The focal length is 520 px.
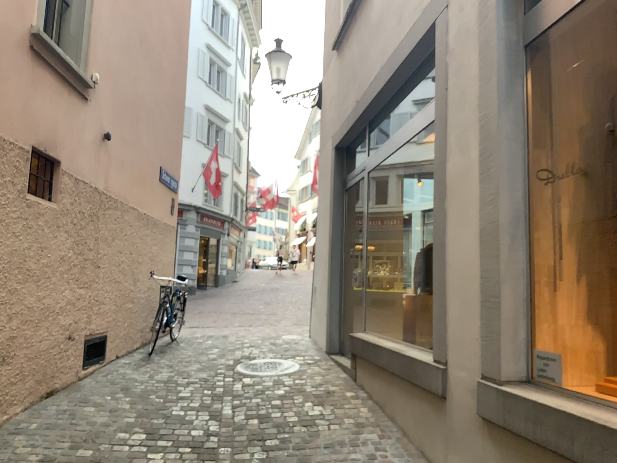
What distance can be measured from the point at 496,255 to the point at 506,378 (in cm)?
60

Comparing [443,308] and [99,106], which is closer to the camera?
[443,308]

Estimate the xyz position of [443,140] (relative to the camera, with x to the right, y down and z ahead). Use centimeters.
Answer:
(90, -59, 334)

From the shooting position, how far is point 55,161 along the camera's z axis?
4.27m

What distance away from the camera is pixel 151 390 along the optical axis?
15.0 feet

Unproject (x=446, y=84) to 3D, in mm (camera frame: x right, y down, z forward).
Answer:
(917, -948, 3328)

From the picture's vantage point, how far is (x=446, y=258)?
3.20 metres

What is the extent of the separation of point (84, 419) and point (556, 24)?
390cm

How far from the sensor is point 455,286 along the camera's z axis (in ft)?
10.0

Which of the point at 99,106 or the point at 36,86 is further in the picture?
the point at 99,106

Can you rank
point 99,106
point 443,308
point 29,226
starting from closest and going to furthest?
point 443,308
point 29,226
point 99,106

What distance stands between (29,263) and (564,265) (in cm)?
364

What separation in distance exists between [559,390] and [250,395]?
287 cm

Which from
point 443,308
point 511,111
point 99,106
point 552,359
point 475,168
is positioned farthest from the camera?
point 99,106

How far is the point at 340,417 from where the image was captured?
13.1ft

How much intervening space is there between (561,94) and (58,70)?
3.72m

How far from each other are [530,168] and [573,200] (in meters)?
0.29

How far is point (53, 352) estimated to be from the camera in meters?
4.30

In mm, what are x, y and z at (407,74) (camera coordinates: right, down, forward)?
(880, -1330, 4379)

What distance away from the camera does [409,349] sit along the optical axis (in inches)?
149

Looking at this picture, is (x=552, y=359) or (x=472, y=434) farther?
(x=472, y=434)

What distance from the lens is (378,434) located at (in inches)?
144

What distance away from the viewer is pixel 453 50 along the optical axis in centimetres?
328
